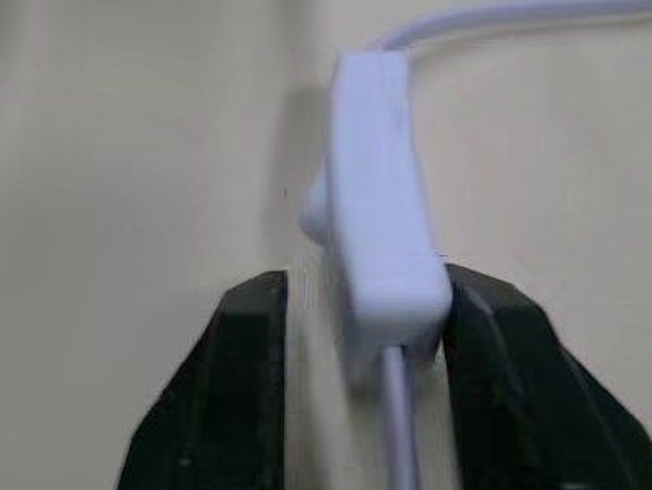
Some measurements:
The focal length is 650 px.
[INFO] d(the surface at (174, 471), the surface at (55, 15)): 13.3 centimetres.
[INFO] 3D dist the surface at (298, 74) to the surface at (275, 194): 3.5 centimetres.
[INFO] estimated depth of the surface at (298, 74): 15.2 centimetres.
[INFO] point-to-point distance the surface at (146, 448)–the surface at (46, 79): 10.9 centimetres.
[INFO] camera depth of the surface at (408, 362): 8.9 centimetres.
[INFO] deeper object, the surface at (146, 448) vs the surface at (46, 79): The surface at (46, 79).
